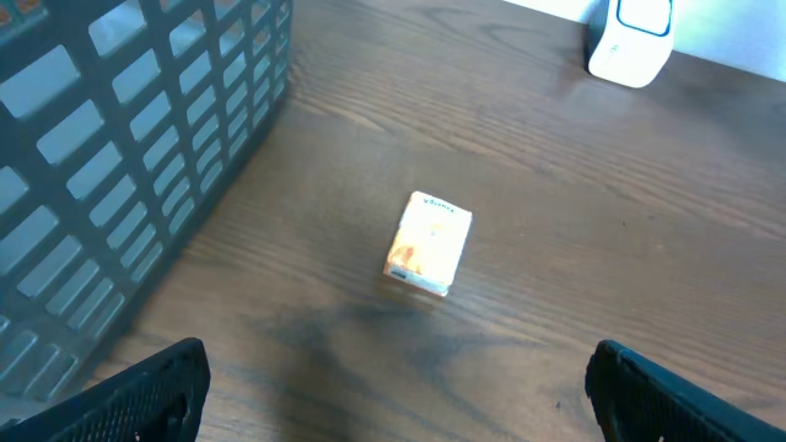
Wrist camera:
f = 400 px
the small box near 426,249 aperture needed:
5 cm.
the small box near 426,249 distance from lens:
31 cm.
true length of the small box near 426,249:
7 cm.
